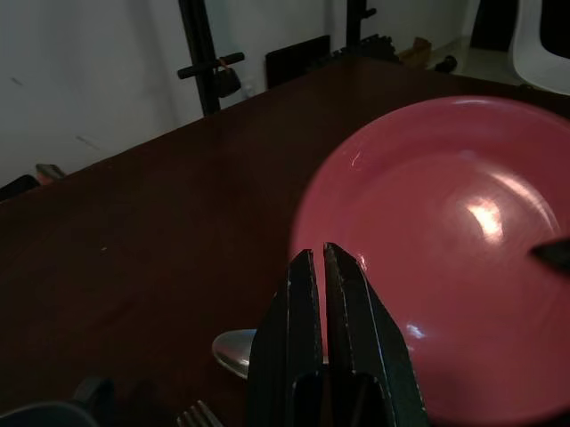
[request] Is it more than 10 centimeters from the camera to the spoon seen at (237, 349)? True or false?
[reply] True
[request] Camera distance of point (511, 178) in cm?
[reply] The estimated depth of point (511, 178) from the camera is 20.0 centimeters.
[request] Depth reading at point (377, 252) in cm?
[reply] From where the picture was taken, point (377, 252) is about 19.6 centimeters away.
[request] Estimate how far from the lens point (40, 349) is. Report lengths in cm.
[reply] The estimated depth of point (40, 349) from the camera is 29.2 centimeters.
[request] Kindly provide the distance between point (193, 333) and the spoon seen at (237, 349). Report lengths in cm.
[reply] Point (193, 333) and the spoon seen at (237, 349) are 5.2 centimeters apart.
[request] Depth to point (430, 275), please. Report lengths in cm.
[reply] Point (430, 275) lies at roughly 18.8 centimeters from the camera.
